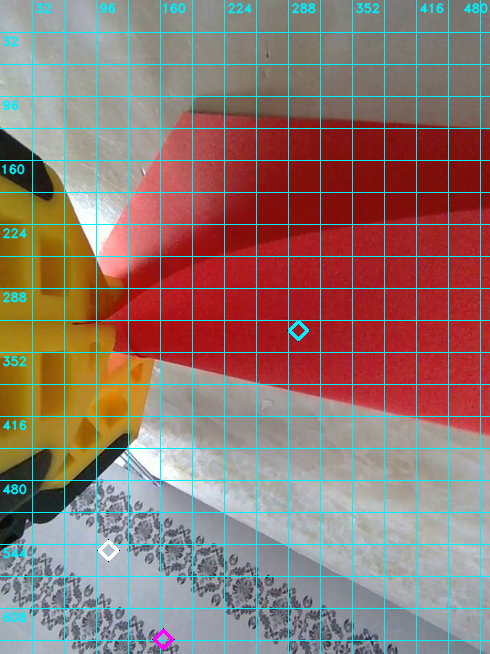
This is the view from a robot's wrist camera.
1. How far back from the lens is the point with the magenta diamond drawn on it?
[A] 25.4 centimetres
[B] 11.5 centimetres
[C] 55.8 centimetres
[C] 55.8 centimetres
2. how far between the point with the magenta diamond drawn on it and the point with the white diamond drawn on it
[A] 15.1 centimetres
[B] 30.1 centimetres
[A] 15.1 centimetres
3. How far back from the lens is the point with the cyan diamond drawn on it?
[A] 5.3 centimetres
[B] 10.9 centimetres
[B] 10.9 centimetres
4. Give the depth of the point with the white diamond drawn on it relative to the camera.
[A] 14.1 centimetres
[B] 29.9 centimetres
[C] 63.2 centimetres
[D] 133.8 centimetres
[C] 63.2 centimetres
